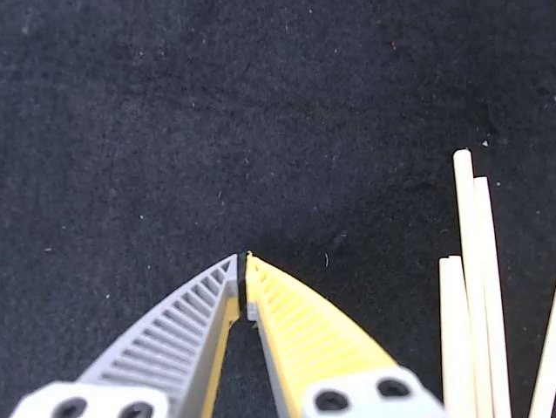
(1) Work out how far the surface at (x=91, y=28) is from the camera's viewpoint.
1: 9 cm
2: 15 cm
Solution: 2
(2) Find the depth of the surface at (x=443, y=102).
1: 15 cm
2: 24 cm
Solution: 1
(3) At what distance from the camera does the surface at (x=471, y=252) appear?
1: 29 cm
2: 14 cm
3: 7 cm
4: 4 cm
Solution: 2
(4) How far would I have to move to get from the surface at (x=91, y=28) to the surface at (x=471, y=252) in a straight line?
1: 16 cm
2: 33 cm
Solution: 1
